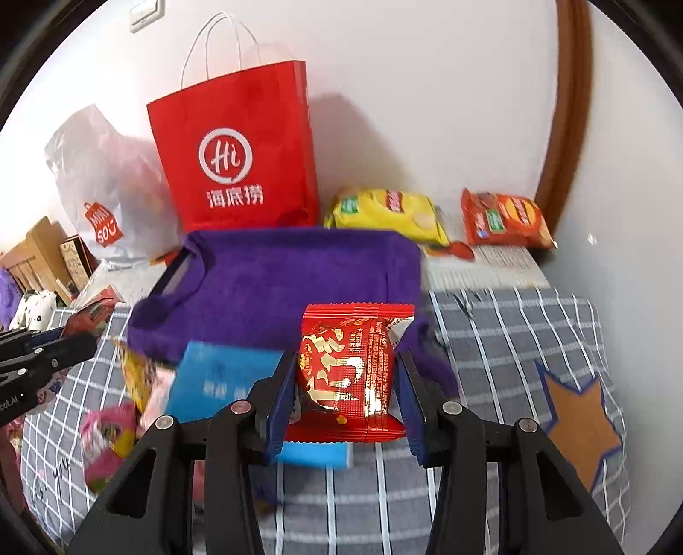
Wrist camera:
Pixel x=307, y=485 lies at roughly 17.5 cm from the camera.
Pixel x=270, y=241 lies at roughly 37.7 cm from the camera.
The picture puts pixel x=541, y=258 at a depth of 48.5 cm.
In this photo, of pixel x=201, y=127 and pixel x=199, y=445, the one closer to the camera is pixel x=199, y=445.
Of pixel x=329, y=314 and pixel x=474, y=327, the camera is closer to pixel x=329, y=314.
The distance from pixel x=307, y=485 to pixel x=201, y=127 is 42.3 cm.
